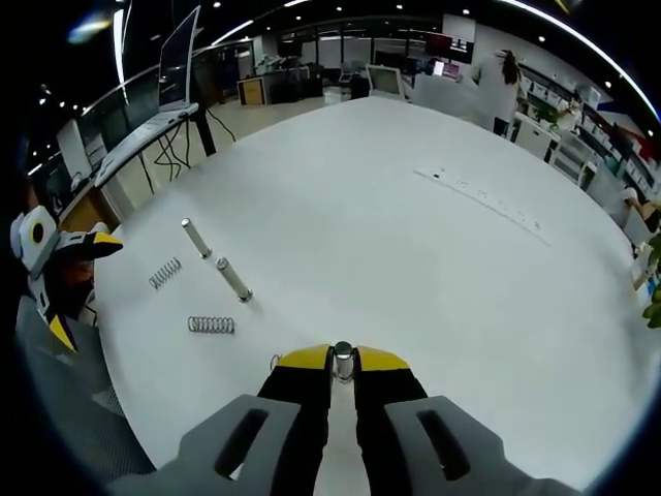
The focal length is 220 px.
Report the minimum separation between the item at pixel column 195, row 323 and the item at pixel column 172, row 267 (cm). 8 centimeters.
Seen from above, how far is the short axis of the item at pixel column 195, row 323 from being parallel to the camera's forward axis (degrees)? 3 deg.
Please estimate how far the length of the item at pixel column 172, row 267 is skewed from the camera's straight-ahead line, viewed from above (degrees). 48 deg.
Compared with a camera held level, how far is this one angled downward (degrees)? 50 deg.
